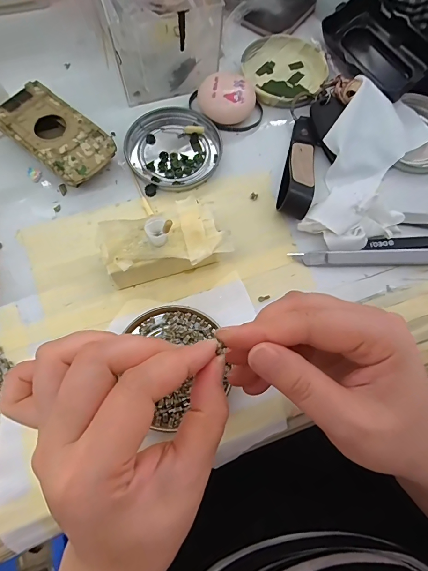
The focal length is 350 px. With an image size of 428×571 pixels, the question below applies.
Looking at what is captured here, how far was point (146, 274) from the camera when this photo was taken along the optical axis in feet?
0.79

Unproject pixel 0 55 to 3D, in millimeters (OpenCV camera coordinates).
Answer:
(-196, -211, 319)

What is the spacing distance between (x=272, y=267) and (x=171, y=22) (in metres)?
0.20

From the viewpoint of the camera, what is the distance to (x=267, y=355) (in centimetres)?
16.0

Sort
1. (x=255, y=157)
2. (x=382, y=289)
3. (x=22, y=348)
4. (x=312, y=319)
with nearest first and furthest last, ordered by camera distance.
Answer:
(x=312, y=319) → (x=22, y=348) → (x=382, y=289) → (x=255, y=157)

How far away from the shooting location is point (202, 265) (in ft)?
0.86

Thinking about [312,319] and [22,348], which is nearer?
[312,319]

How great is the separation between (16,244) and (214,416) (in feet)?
0.67

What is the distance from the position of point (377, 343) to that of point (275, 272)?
0.367 feet

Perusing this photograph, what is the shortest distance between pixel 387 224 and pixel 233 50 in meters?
0.22

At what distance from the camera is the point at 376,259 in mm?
266

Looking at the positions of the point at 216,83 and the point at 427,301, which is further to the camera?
the point at 216,83

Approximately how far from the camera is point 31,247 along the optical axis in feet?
0.87

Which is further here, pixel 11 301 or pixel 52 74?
pixel 52 74

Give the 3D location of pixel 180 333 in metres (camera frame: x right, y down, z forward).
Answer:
(-0.023, 0.033, 0.239)

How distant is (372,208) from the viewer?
0.26 metres

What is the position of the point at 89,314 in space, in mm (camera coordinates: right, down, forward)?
(-89, 21, 248)

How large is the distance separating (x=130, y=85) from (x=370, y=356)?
0.30 metres

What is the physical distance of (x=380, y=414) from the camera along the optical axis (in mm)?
157

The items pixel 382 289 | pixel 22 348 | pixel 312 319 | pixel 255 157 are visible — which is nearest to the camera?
pixel 312 319

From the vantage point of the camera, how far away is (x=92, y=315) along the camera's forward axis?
0.25 m

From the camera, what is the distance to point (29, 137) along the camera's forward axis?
26.7cm

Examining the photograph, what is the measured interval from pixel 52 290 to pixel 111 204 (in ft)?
0.27
